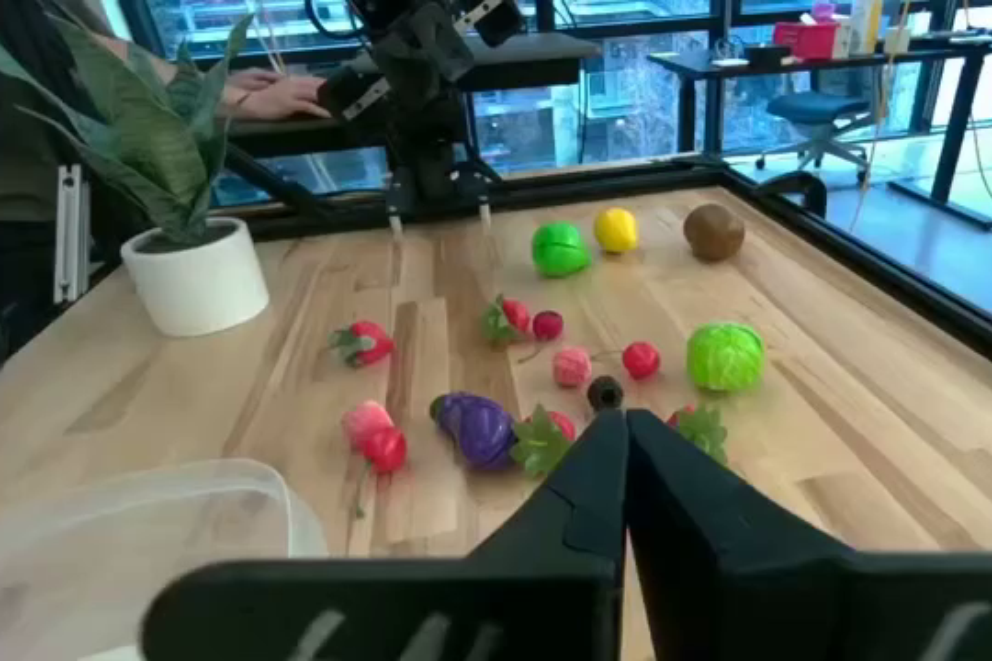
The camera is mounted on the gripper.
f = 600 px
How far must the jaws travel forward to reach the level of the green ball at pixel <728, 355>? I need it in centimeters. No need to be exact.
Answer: Estimated 25 cm.
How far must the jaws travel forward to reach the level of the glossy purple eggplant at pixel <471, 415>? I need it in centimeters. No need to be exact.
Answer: Estimated 21 cm.
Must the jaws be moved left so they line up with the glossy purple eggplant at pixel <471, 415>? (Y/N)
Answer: Y
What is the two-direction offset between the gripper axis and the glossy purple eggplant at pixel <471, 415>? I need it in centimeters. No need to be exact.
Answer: It's 7 cm to the left and 11 cm down.
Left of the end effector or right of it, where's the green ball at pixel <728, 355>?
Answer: Should be right.
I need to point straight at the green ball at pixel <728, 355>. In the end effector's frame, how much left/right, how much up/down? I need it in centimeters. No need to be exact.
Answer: The in-plane displacement from the gripper axis to the green ball at pixel <728, 355> amounts to 8 cm to the right and 9 cm down.
